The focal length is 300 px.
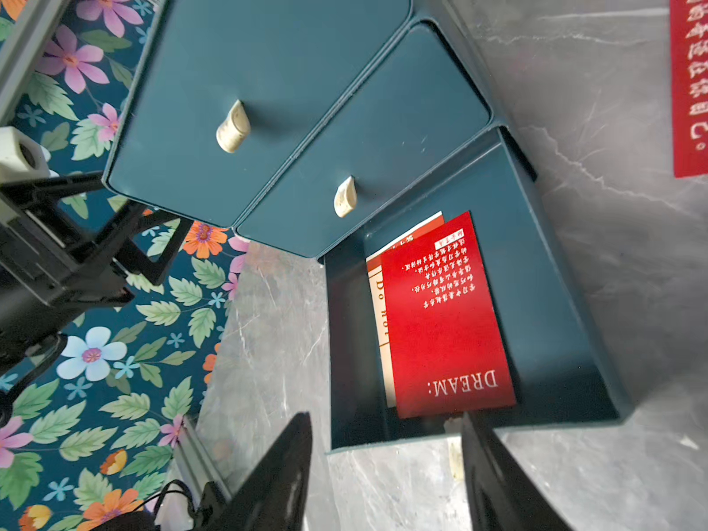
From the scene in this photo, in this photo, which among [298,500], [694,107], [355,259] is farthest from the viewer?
[355,259]

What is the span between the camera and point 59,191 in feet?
0.666

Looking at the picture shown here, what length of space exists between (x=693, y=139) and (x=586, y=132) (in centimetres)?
5.5

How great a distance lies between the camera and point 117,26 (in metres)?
0.575

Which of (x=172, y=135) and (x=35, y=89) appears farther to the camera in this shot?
(x=35, y=89)

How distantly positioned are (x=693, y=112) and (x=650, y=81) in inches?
1.34

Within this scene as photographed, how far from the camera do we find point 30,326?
217mm

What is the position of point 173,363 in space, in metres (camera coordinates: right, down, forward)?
(-0.390, 0.199, 0.675)

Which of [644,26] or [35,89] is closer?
[644,26]

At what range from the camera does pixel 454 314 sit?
236 mm

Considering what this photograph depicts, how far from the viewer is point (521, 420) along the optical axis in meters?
0.184

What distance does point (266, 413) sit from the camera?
430 millimetres

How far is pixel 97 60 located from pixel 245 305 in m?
0.485

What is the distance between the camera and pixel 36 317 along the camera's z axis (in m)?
0.215

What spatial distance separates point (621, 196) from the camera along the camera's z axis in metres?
0.173

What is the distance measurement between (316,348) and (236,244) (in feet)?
1.565

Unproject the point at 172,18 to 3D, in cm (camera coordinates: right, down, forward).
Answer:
(-7.3, -9.3, 12.4)

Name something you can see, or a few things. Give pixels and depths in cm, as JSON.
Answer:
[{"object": "cream postcard", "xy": [381, 322], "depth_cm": 29.1}]
